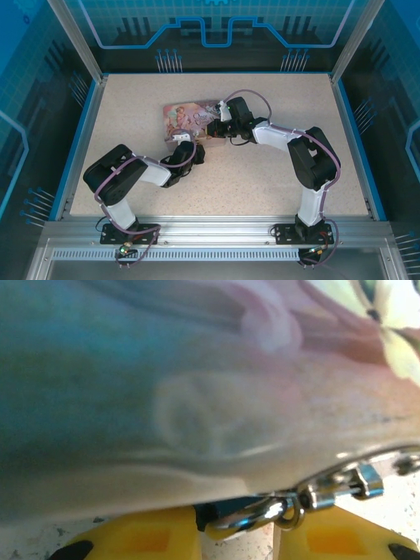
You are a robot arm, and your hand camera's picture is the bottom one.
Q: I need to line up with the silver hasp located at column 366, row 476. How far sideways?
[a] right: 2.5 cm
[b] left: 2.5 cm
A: a
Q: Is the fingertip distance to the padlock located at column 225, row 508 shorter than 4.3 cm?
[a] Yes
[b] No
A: a
